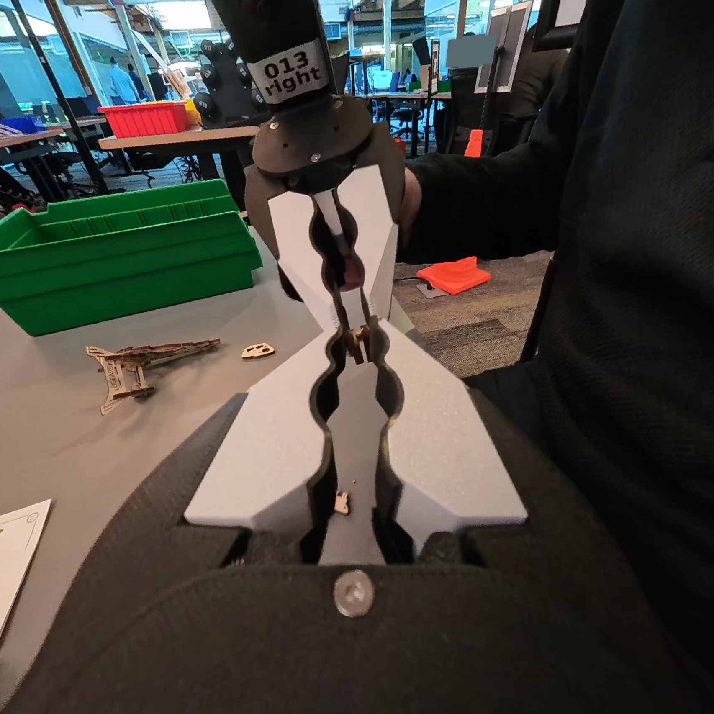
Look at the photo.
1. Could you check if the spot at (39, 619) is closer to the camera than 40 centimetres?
Yes
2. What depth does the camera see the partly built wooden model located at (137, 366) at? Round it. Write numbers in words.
Thirty centimetres
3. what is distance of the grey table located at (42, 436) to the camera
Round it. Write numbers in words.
Twenty-eight centimetres
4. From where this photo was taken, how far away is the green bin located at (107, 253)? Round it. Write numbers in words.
Thirty-seven centimetres
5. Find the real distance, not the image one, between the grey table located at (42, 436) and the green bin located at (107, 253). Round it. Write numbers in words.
Twenty centimetres
